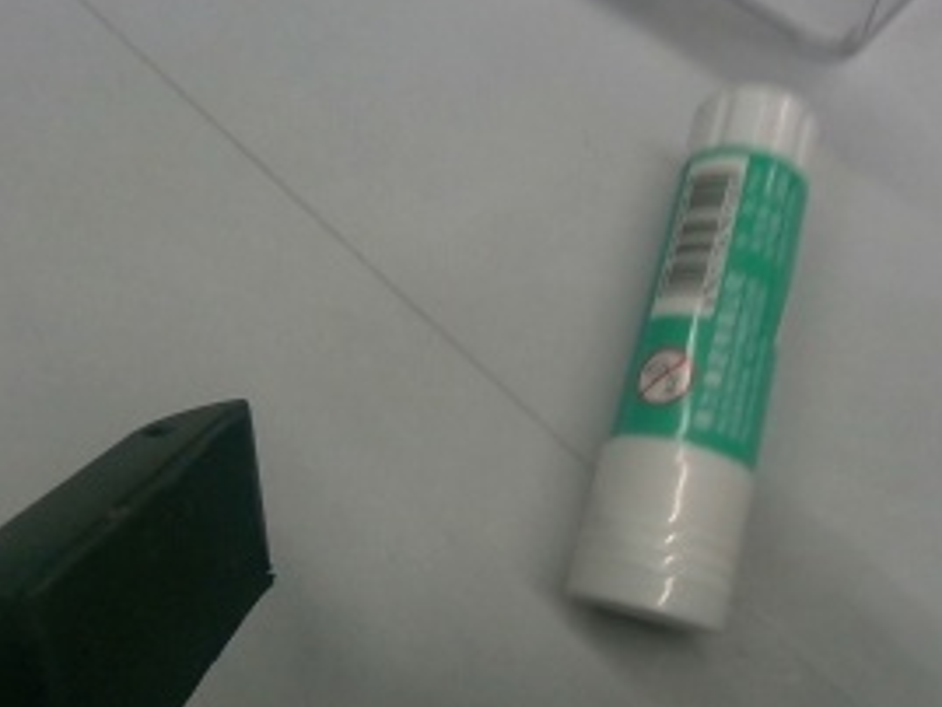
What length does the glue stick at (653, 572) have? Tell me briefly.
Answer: Somewhere around 9.8 centimeters.
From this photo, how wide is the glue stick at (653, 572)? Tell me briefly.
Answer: Just about 2.2 centimeters.
